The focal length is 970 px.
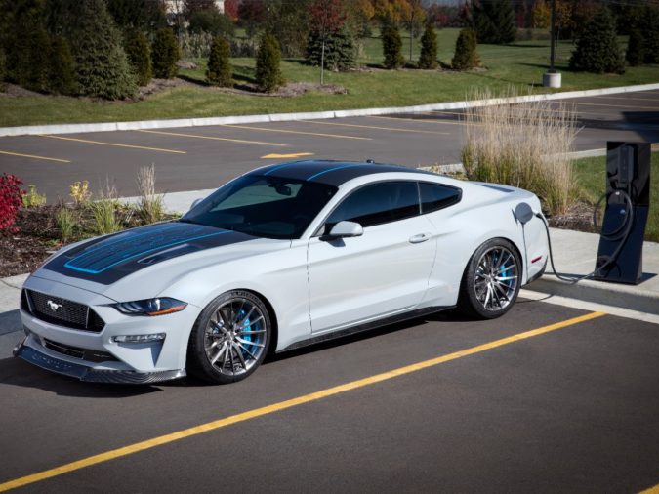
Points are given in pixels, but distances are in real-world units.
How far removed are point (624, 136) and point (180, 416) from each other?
20.9 meters

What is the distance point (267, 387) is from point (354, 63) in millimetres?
34634

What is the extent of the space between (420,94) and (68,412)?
3122cm

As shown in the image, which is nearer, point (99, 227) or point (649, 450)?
point (649, 450)

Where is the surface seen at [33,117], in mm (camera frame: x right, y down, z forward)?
(-8215, -3593, 26986)

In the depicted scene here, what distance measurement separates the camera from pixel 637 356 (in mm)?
7865

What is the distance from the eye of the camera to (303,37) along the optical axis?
46.6 metres

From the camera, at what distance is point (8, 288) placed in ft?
32.3

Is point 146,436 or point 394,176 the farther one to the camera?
point 394,176

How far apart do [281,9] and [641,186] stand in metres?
39.7

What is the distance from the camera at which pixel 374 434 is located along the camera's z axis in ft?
20.2

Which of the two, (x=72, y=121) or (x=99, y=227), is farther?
(x=72, y=121)

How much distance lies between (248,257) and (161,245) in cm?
74

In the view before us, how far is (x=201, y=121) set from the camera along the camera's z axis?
93.8ft

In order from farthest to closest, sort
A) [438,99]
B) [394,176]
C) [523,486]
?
[438,99], [394,176], [523,486]

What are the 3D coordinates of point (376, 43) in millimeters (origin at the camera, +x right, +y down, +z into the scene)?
(3340, -14509, 69394)

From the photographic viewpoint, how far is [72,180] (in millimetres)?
17631

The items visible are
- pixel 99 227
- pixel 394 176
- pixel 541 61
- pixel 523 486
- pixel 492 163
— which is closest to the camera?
pixel 523 486

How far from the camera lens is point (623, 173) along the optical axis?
31.4ft

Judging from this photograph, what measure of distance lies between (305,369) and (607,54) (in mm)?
42476

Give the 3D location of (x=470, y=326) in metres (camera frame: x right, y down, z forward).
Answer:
(1.26, 0.71, 8.75)

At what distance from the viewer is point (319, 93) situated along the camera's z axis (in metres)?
35.0

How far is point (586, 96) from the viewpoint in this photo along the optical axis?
39871 millimetres
